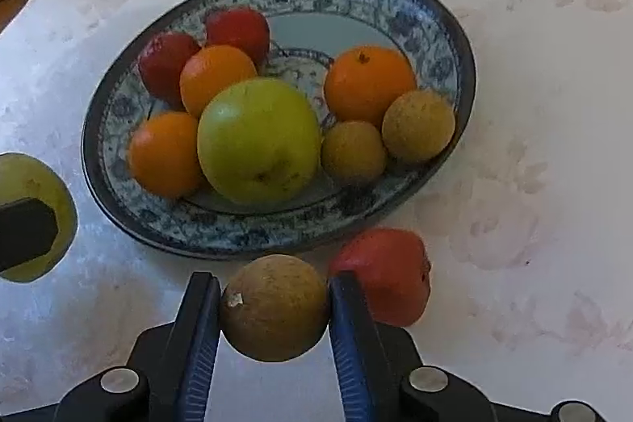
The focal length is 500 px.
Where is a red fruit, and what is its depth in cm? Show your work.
Location: (390, 263)
Edges: (356, 236), (425, 307)
Span in the image = sqrt((425 - 356)^2 + (307 - 236)^2) = 99 px
True span: about 3.0 cm
Depth = focal length * true span / span in the image = 500 * 3.0 / 99 = 15.2 cm
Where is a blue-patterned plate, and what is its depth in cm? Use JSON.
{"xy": [318, 8], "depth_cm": 25.4}
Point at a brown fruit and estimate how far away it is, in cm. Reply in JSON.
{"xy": [274, 302], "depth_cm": 11.0}
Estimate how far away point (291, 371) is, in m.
0.151
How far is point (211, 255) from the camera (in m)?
0.165
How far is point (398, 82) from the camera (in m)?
0.176
